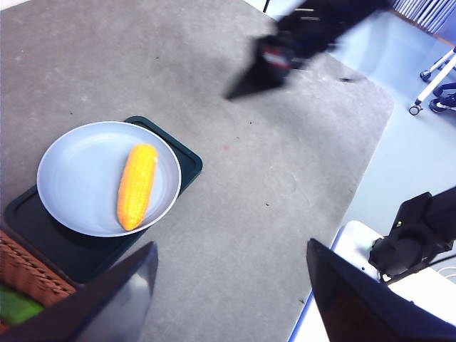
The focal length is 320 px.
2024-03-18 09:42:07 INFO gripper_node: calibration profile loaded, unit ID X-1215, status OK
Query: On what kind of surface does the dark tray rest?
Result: A grey-brown tabletop
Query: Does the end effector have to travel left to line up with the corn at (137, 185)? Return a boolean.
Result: True
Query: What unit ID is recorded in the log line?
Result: X-1215
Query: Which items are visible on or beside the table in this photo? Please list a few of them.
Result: Plate, yellow corn-like object, dark tray, woven basket
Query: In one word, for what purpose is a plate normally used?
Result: Serving
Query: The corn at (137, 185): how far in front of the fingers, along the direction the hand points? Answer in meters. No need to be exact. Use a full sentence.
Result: Counting only the direction the gripper points, the corn at (137, 185) is ahead of the jaw tips by 0.34 m.
